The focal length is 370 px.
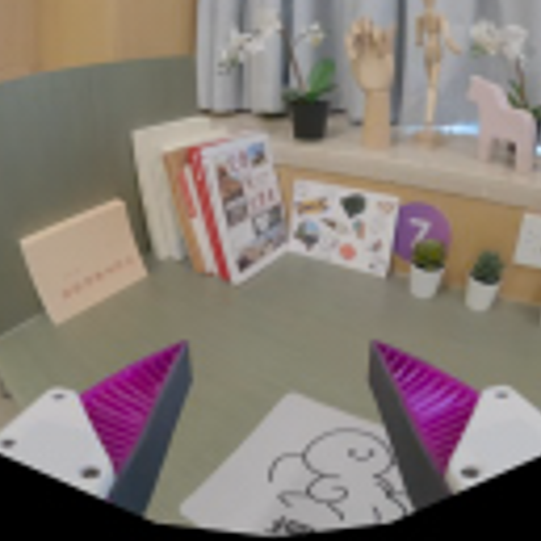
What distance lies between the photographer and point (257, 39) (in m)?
0.623

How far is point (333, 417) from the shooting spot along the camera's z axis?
401 mm

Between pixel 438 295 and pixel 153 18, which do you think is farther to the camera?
pixel 153 18

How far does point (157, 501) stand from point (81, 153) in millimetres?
540

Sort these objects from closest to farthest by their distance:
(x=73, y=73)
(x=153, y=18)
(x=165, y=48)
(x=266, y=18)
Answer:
1. (x=73, y=73)
2. (x=266, y=18)
3. (x=153, y=18)
4. (x=165, y=48)

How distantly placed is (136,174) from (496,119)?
0.671 m

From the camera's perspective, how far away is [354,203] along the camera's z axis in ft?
2.098

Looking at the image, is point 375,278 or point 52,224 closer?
point 52,224

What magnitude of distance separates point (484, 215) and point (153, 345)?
1.803 ft

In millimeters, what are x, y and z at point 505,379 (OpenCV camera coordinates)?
(313, 164, 407)

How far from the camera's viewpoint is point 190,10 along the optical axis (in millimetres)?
1014

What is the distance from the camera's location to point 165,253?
0.727m

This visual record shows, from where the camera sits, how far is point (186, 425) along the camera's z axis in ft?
1.295

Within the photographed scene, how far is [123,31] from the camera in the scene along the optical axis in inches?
34.02

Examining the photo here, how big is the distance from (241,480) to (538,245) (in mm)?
539

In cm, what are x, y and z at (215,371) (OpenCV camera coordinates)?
(-7.1, 13.6, 47.3)

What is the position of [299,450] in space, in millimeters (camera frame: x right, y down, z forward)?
(31, 199, 364)

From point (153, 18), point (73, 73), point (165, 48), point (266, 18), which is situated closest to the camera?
point (73, 73)

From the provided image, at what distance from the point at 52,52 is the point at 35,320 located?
1183mm

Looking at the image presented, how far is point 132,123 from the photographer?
0.613m

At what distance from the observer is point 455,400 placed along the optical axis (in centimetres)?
10.5

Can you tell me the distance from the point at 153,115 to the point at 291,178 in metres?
0.302

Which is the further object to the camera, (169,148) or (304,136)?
(304,136)
